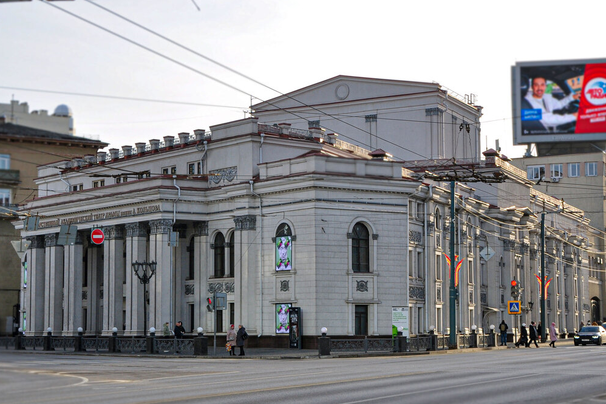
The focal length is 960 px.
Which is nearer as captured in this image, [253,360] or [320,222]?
[253,360]

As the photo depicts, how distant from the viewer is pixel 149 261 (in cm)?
6467

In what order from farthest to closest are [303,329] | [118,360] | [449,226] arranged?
[449,226]
[303,329]
[118,360]

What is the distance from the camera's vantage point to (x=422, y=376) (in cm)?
2913

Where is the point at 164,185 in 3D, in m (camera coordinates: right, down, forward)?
(-8.88, -1.06, 61.58)

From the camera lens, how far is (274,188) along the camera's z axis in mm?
57998

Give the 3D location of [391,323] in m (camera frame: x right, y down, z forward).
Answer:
(5.24, 7.15, 56.28)

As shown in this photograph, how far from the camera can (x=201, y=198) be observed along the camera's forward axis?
62491 millimetres

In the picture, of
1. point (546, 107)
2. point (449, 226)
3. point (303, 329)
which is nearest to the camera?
point (546, 107)

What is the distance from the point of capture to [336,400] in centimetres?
2145

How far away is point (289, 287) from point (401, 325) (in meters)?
7.00

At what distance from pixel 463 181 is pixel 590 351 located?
11.4 meters

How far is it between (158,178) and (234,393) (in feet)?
130

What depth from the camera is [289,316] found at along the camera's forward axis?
55586mm

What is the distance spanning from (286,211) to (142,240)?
11241mm

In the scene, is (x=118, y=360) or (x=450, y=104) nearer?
(x=118, y=360)

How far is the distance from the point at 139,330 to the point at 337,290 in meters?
14.6

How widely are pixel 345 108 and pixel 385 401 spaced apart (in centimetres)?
5702

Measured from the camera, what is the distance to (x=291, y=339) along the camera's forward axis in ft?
181

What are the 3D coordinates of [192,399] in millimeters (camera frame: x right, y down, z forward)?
(-2524, 4522, 21999)

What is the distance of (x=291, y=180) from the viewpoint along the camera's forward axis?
56.4 meters

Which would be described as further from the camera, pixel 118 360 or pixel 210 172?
pixel 210 172

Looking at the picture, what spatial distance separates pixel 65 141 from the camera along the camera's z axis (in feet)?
62.4
